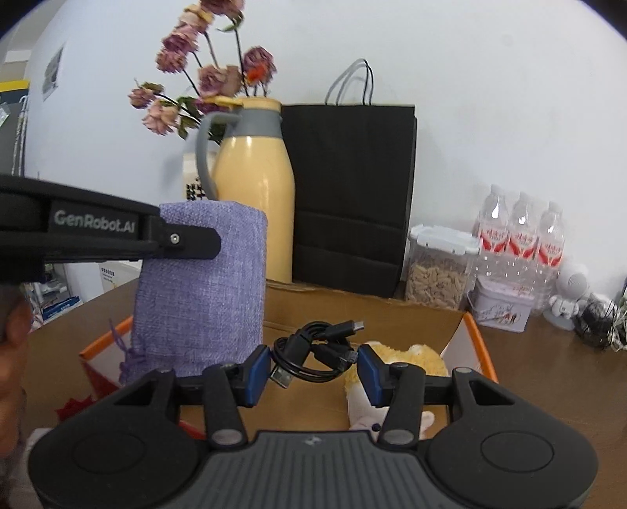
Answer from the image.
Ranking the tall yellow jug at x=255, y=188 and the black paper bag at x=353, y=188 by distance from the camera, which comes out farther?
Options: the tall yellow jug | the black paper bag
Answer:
the black paper bag
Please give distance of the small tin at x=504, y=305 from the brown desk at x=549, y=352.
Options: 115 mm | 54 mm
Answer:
115 mm
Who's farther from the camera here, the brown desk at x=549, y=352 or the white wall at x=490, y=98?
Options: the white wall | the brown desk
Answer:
the white wall
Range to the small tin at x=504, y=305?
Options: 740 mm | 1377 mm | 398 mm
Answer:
398 mm
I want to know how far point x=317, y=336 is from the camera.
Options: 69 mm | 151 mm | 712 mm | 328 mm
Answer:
151 mm
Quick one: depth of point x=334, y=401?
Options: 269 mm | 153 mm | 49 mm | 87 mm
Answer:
269 mm
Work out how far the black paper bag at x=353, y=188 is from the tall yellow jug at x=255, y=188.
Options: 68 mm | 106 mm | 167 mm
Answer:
167 mm
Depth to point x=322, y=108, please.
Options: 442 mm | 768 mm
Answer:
442 mm
